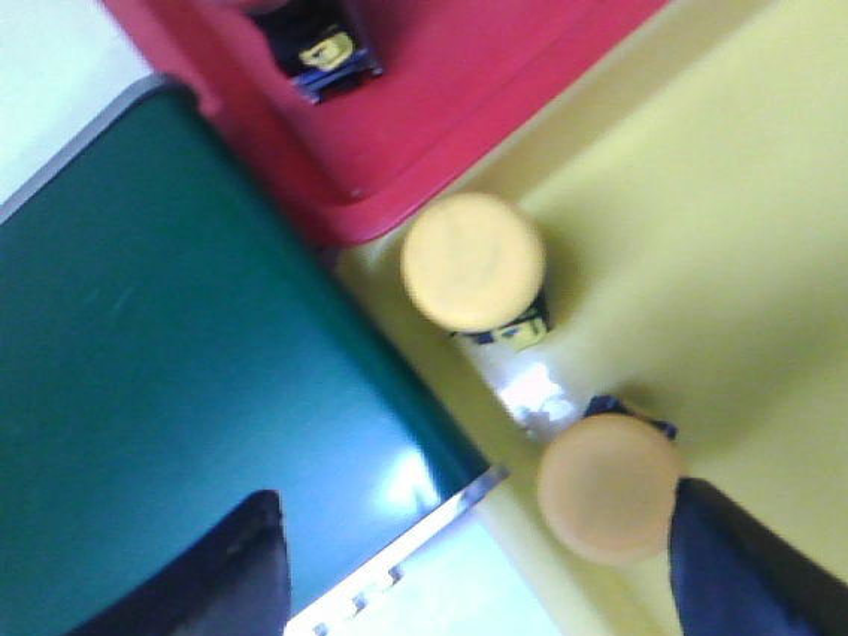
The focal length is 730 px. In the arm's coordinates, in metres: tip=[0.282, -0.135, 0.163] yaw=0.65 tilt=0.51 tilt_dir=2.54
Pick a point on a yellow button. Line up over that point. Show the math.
Yellow button: at (472, 254)
Spot straight below the gripper: (540, 499)
Offset right in the image ≈ -0.015 m
Offset up in the image ≈ 0.064 m
Image right, in the arm's axes = (cos(yaw), sin(yaw)) = (cos(0.65), sin(0.65)) = (0.796, 0.605)
Image up, in the arm's axes = (-sin(yaw), cos(yaw)) = (-0.605, 0.796)
Move = offset right × image right + offset up × image up = -0.015 × (0.796, 0.605) + 0.064 × (-0.605, 0.796) = (-0.051, 0.042) m
Target = tip + move = (0.282, -0.135) + (-0.051, 0.042) = (0.231, -0.093) m
Distance to move = √((-0.051)² + 0.042²) = 0.066 m
Already lined up (within 0.02 m)? 0.066 ≥ 0.02, so no
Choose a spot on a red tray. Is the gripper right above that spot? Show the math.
Red tray: at (350, 163)
Spot straight below the gripper: (540, 499)
Offset right in the image ≈ -0.076 m
Offset up in the image ≈ 0.120 m
Image right, in the arm's axes = (cos(yaw), sin(yaw)) = (cos(0.65), sin(0.65)) = (0.796, 0.605)
Image up, in the arm's axes = (-sin(yaw), cos(yaw)) = (-0.605, 0.796)
Move = offset right × image right + offset up × image up = -0.076 × (0.796, 0.605) + 0.120 × (-0.605, 0.796) = (-0.133, 0.050) m
Target = tip + move = (0.282, -0.135) + (-0.133, 0.050) = (0.149, -0.085) m
Distance to move = √((-0.133)² + 0.050²) = 0.142 m
Lined up (within 0.02 m)? 0.142 ≥ 0.02, so no
